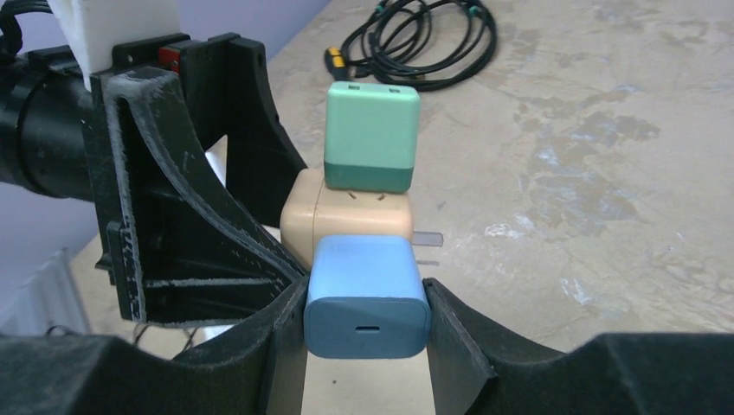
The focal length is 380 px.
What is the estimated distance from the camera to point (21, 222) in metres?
0.560

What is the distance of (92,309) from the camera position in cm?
50.3

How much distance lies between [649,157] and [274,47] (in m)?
0.627

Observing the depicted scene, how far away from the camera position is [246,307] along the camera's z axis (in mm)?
163

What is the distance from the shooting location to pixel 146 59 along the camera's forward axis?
137mm

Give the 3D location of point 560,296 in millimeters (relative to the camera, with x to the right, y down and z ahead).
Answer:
(141, 63, 282)

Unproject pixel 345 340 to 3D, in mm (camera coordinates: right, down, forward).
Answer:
(-9, 41, 122)

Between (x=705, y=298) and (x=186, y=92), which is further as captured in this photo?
(x=705, y=298)

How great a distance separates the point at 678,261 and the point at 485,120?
21.5cm

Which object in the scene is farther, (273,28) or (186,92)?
(273,28)

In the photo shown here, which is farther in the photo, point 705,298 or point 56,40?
point 56,40

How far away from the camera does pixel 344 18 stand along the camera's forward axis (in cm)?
65.3

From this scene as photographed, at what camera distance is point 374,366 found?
311mm

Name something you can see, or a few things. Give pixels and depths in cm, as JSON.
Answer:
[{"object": "socket", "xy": [342, 216], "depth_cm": 15.7}, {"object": "blue plug", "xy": [368, 294], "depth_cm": 12.0}]

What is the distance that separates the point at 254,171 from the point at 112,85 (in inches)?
4.17

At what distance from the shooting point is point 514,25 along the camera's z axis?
0.464 meters

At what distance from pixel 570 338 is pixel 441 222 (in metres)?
0.144

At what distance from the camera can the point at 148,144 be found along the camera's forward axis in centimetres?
11.1
